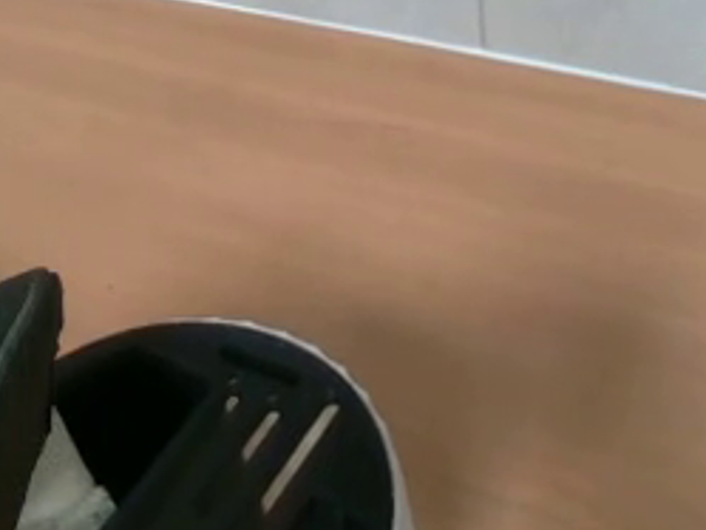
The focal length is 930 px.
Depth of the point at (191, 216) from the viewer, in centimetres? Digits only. 68.0
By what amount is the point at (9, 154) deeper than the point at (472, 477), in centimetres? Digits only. 28.6
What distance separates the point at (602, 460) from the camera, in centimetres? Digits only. 48.3
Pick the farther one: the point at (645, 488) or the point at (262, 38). point at (262, 38)
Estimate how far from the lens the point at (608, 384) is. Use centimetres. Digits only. 51.9
